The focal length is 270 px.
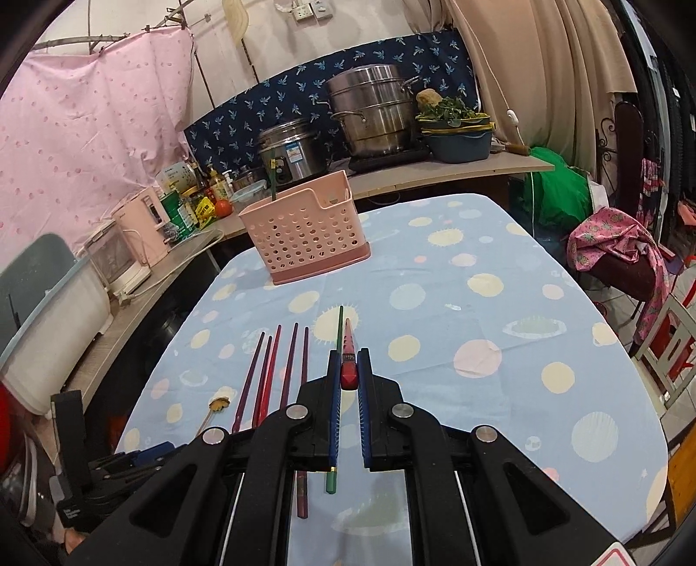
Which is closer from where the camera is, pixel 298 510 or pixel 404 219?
pixel 298 510

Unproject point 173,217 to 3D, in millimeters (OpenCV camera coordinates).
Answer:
(-661, -280, 828)

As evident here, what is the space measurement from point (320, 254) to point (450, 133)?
1.778 feet

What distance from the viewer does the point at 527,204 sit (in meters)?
0.76

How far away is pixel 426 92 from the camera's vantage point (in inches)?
29.91

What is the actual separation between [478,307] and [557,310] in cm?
9.9

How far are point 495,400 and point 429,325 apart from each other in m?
0.12

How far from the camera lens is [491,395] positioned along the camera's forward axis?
202mm

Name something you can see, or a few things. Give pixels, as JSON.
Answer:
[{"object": "red chopstick", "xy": [348, 348]}]

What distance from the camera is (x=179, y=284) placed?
75.2 centimetres

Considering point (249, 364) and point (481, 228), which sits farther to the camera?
point (481, 228)

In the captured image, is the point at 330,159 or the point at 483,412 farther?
the point at 330,159

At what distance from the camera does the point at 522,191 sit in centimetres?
75.0

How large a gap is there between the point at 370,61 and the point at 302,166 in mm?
599

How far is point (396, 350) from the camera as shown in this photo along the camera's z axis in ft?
0.93

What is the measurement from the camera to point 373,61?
2.794 ft

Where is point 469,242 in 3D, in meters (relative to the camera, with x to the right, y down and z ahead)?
(0.192, -0.080, 0.399)

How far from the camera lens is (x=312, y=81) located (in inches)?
36.32
